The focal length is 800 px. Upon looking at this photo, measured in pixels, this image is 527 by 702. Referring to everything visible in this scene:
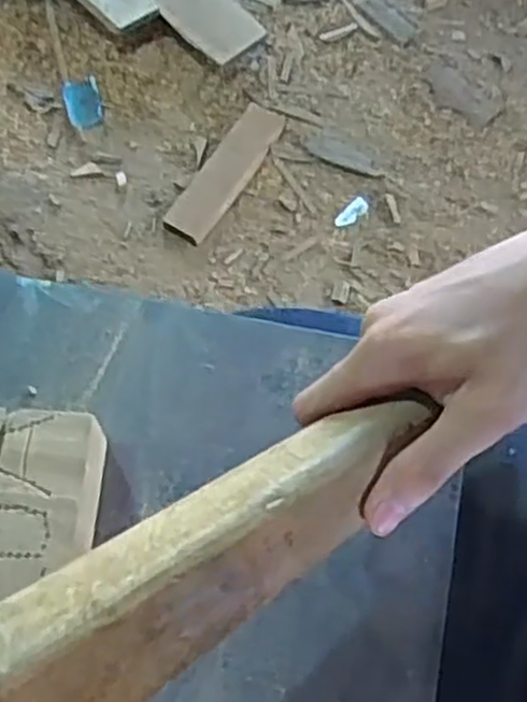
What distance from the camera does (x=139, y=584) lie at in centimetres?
27.0

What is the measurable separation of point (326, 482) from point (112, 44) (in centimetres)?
144.1

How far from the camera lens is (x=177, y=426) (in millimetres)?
416

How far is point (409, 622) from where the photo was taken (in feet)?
1.218

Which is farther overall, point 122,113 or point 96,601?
point 122,113

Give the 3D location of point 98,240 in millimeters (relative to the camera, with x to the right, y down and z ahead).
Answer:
(-277, -184, 1378)

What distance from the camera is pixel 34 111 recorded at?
152.1cm

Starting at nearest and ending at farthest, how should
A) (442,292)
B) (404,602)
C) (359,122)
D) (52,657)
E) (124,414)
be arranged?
(52,657) → (442,292) → (404,602) → (124,414) → (359,122)

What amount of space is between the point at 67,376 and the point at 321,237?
3.269 ft

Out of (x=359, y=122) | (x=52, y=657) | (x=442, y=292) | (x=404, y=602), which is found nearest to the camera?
(x=52, y=657)

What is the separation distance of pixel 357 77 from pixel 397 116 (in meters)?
0.113

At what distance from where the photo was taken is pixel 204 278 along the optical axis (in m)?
1.344

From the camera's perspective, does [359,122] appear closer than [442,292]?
No

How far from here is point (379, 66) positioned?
60.77 inches

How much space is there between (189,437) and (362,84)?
1259 mm

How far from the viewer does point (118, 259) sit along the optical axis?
53.61 inches

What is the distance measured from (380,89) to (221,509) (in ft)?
4.484

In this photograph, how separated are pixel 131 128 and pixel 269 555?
1317 millimetres

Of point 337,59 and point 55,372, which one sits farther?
point 337,59

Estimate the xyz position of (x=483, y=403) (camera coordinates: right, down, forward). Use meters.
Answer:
(0.085, 0.021, 0.307)

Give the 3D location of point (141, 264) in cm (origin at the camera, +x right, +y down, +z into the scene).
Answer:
(-20.1, -14.1, 135.3)

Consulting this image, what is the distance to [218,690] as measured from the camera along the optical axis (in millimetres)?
359

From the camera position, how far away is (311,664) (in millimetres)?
364
